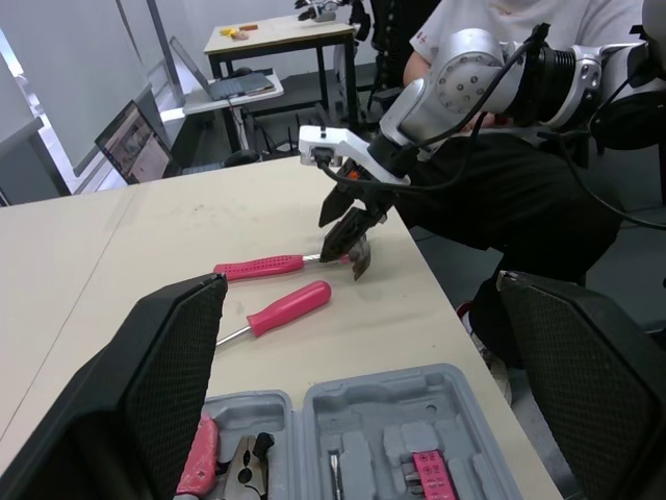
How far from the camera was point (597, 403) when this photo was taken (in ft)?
0.22

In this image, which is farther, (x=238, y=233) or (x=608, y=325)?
(x=238, y=233)

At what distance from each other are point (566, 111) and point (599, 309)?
33.5cm

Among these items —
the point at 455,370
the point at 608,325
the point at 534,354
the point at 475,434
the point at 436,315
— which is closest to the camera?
the point at 608,325

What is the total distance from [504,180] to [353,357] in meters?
0.63

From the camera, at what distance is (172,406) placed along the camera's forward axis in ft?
0.23

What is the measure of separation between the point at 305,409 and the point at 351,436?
4.0 cm

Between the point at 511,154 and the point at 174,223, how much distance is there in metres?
0.67

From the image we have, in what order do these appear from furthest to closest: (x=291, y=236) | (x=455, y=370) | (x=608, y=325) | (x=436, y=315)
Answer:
(x=291, y=236) > (x=436, y=315) > (x=455, y=370) > (x=608, y=325)

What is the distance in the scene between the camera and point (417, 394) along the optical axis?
304mm

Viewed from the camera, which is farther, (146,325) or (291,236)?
(291,236)

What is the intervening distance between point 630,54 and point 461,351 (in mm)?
265

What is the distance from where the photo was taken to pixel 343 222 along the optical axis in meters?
0.43

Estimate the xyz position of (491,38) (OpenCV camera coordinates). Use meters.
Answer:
(0.127, -0.171, 0.327)

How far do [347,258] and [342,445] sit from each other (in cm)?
22.6

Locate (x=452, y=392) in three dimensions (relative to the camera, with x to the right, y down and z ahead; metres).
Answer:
(0.087, 0.104, 0.300)

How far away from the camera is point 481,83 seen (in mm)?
331

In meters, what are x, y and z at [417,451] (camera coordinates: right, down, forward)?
(0.054, 0.128, 0.260)

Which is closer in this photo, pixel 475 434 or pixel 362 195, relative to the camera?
pixel 475 434

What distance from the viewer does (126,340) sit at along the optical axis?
66 mm

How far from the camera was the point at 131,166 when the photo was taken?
102.8 centimetres

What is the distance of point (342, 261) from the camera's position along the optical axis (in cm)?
46.6

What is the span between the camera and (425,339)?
1.183ft
